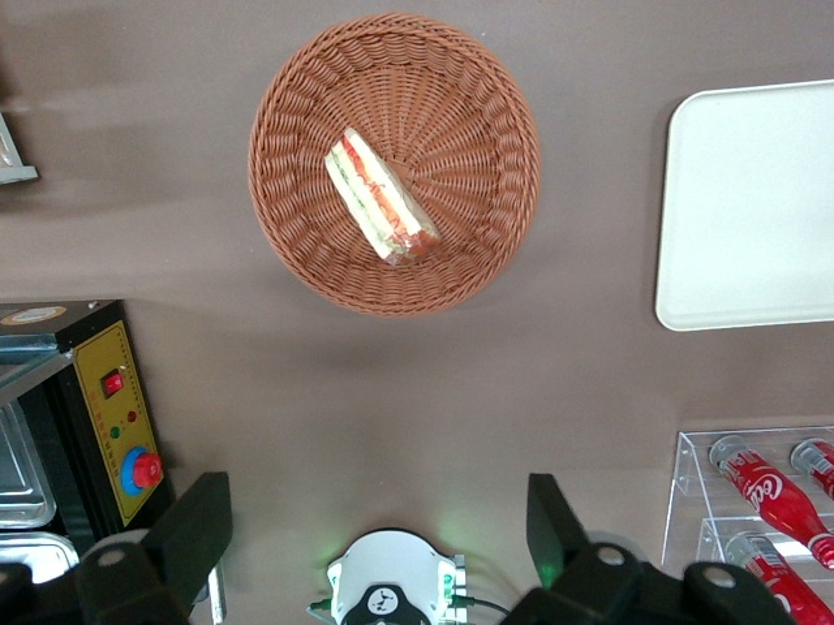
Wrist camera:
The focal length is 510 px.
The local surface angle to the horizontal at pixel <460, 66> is 65 deg.
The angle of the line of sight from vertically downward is 19 deg.
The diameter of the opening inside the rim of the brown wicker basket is 27 cm.
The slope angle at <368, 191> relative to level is 42 deg.
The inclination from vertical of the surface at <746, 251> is 90 deg.
